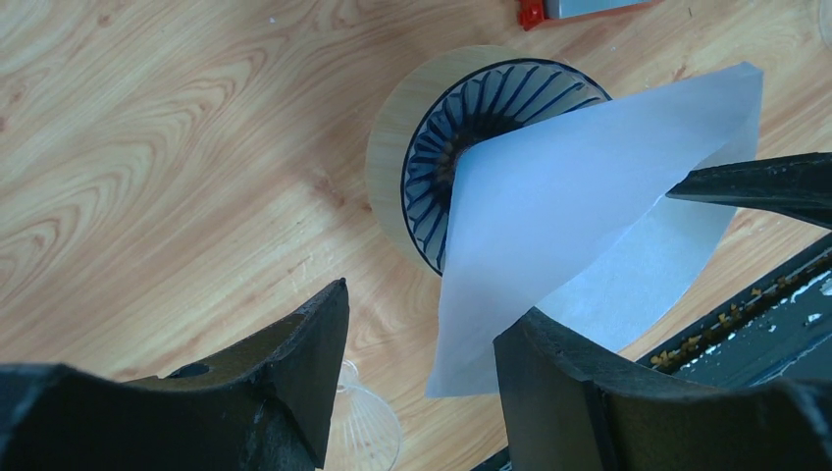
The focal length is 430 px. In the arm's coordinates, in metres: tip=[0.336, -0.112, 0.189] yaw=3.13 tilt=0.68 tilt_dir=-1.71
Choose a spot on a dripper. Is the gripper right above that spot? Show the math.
Dripper: at (432, 178)
Spot straight below the gripper: (406, 244)
Error right in the image: about 0.010 m
Error up in the image: about 0.035 m
Image right, in the arm's axes = (cos(yaw), sin(yaw)) = (cos(3.13), sin(3.13)) = (-1.000, 0.012)
Image up, in the arm's axes = (-sin(yaw), cos(yaw)) = (-0.012, -1.000)
Move = error right * image right + error up * image up = 0.010 * (-1.000, 0.012) + 0.035 * (-0.012, -1.000) = (-0.010, -0.035) m
New position = tip + move = (0.336, -0.112) + (-0.010, -0.035) = (0.326, -0.147) m
Distance to move = sqrt((-0.010)^2 + (-0.035)^2) = 0.036 m
Lined up (within 0.02 m)? 0.036 >= 0.02, so no
